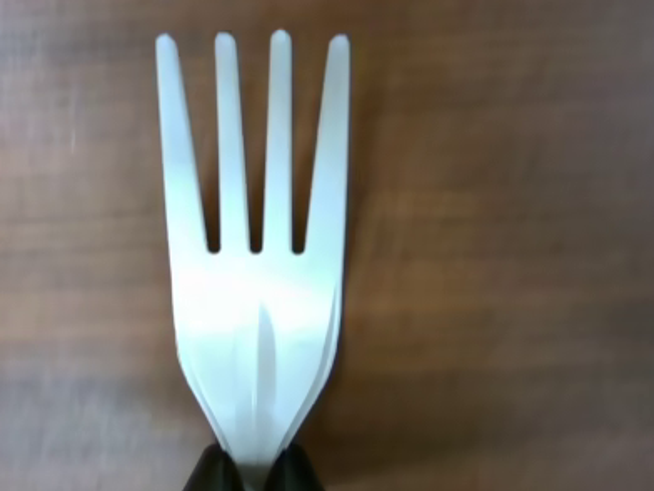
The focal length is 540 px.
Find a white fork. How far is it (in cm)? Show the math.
Position in the image: (256, 299)
Opposite edges: (172, 279), (341, 279)
Apparent span = 341 - 172 = 169 px
True span ≈ 2.6 cm
Depth = focal length * true span / apparent span = 540 * 2.6 / 169 = 8.3 cm
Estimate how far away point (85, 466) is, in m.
0.10
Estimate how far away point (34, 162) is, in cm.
8.2
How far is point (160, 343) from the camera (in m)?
0.09
